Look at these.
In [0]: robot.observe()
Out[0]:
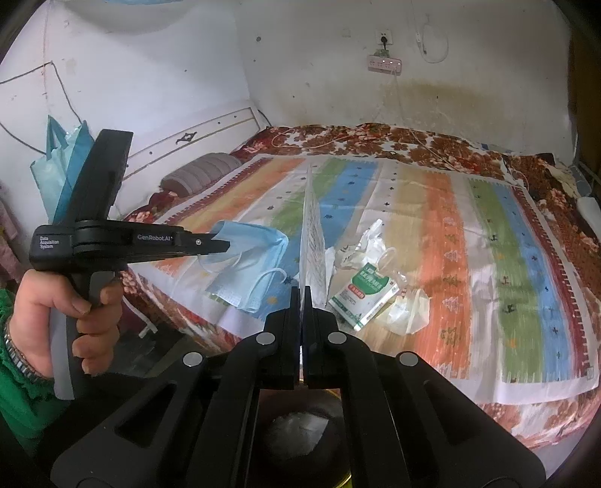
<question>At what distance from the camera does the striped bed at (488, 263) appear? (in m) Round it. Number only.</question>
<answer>0.39</answer>
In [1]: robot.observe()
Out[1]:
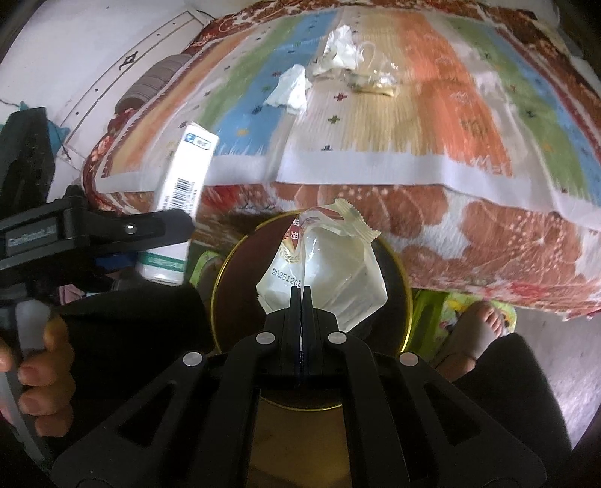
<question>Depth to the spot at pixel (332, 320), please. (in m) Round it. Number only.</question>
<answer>0.09</answer>
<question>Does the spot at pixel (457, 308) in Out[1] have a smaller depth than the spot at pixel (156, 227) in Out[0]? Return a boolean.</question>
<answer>False</answer>
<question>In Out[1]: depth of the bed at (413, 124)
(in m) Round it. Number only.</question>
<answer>0.23</answer>
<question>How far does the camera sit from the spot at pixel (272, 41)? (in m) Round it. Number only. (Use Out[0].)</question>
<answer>1.11</answer>
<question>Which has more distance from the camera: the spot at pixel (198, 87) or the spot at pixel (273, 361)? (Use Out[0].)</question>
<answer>spot at pixel (198, 87)</answer>
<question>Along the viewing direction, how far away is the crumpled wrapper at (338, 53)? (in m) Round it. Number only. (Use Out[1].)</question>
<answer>0.27</answer>
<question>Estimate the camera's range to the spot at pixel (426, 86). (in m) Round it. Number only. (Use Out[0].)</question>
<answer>0.87</answer>
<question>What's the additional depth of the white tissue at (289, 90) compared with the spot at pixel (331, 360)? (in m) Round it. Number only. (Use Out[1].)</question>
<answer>0.23</answer>
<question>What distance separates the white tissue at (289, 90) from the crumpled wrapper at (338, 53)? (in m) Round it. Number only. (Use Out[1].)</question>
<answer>0.10</answer>
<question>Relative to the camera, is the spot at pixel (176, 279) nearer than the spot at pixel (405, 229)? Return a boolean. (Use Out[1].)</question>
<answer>True</answer>
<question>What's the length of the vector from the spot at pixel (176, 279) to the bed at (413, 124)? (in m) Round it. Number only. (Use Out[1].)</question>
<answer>0.29</answer>
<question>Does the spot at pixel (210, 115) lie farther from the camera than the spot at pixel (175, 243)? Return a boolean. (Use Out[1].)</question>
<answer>True</answer>
